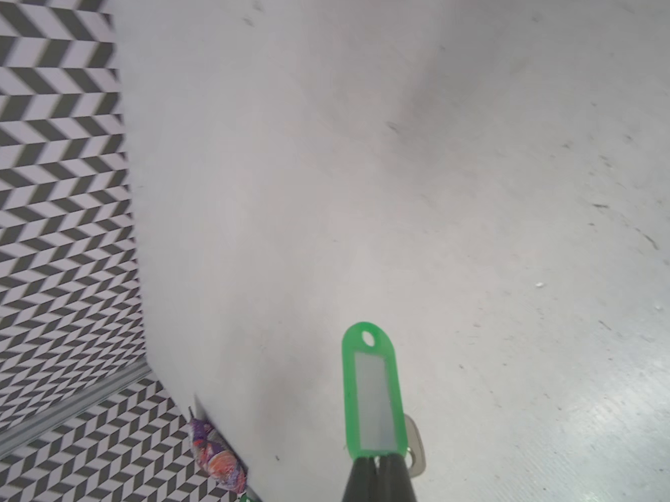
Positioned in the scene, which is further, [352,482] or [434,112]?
[434,112]

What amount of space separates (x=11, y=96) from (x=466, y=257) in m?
0.396

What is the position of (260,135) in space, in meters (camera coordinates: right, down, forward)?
(-0.052, -0.076, 0.254)

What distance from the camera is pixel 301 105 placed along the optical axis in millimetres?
218

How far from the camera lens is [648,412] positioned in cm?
13.8

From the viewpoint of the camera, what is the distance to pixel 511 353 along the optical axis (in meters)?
0.175

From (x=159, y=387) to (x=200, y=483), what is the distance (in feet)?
0.697

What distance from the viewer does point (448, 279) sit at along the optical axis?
0.187 m

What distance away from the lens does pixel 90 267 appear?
50.9 centimetres

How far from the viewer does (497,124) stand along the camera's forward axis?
0.147 m

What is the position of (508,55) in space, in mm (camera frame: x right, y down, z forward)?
(71, -73, 137)

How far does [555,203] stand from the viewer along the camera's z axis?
140 mm

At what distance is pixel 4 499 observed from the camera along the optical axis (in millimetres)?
592

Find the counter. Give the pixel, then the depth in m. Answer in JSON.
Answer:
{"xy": [582, 222], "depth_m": 0.136}

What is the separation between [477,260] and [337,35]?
0.133 metres

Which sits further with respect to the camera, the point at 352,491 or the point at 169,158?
the point at 169,158

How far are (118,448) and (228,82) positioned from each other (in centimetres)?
73.0

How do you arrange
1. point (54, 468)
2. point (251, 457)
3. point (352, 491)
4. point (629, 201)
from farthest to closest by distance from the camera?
point (54, 468), point (251, 457), point (629, 201), point (352, 491)
